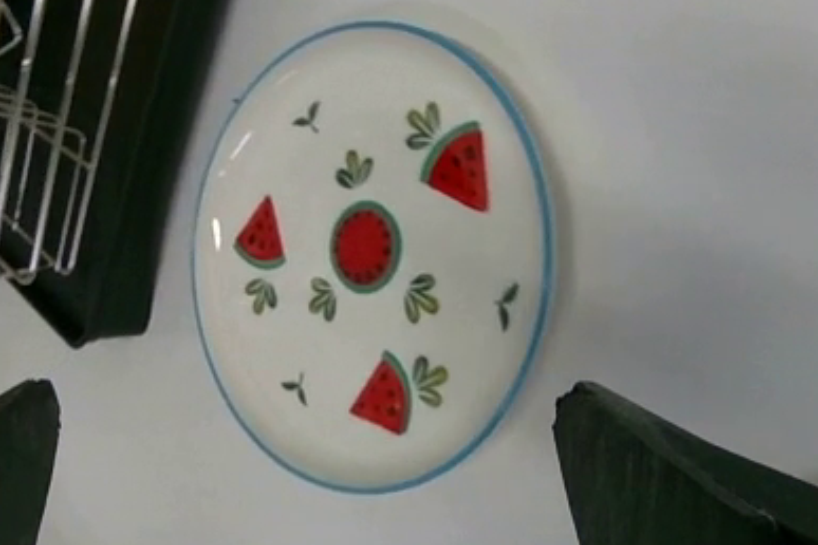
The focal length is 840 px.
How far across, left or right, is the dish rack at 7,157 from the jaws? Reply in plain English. The horizontal offset in the image from the tool tip to the dish rack at 7,157 is 18.7 centimetres left.
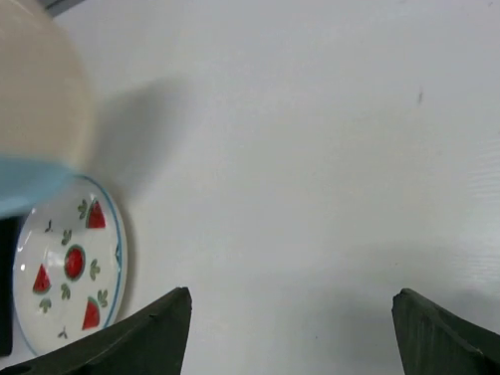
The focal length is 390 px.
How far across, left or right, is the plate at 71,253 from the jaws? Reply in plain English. The horizontal offset in the image from the tool tip to the plate at 71,253 is 24.5 centimetres left.
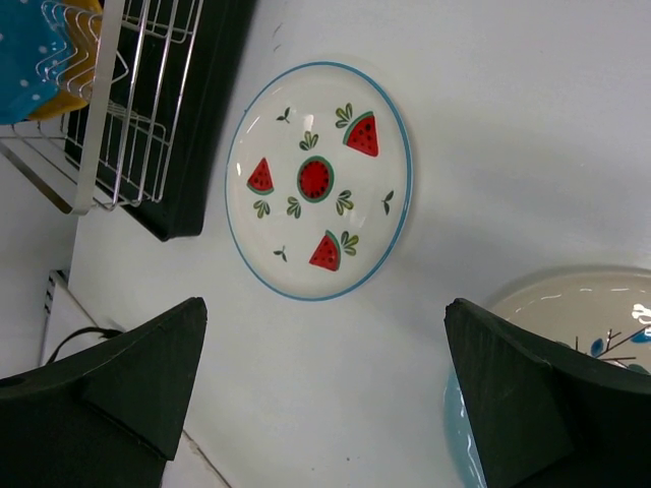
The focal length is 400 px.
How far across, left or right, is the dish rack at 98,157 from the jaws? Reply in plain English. The horizontal offset in the image from the tool tip to the dish rack at 98,157 is 19.5 centimetres left.
